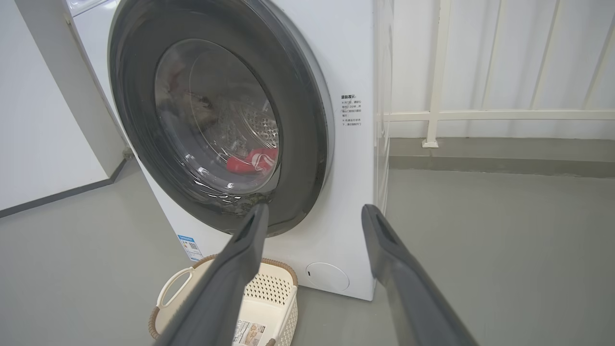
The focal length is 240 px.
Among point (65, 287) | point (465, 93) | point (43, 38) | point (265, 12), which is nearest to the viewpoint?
point (265, 12)

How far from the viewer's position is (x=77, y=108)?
4.182 feet

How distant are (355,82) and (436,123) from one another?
81.1cm

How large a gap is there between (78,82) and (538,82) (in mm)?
2252

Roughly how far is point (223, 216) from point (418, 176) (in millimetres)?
807

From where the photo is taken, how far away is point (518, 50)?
2.634ft

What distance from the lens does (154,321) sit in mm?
451

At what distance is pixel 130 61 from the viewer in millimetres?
408

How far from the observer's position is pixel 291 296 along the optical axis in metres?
0.445

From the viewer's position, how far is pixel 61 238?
96.8cm

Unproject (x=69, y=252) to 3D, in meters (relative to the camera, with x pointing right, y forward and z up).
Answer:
(-0.904, 0.870, -0.312)

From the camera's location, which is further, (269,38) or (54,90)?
(54,90)

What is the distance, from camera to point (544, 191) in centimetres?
78.4

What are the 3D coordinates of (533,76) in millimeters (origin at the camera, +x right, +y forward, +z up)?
(840, 825, 346)

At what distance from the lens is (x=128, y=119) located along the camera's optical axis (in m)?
0.472

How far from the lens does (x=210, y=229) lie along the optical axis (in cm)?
60.5

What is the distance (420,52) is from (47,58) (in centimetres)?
176.8

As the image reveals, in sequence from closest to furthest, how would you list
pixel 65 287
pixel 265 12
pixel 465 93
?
pixel 265 12 → pixel 65 287 → pixel 465 93

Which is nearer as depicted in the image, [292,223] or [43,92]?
[292,223]

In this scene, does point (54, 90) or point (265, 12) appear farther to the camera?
point (54, 90)

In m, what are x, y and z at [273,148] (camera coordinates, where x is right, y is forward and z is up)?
(-0.068, 0.505, 0.049)

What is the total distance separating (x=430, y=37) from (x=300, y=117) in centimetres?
81.6

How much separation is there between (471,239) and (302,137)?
2.048ft
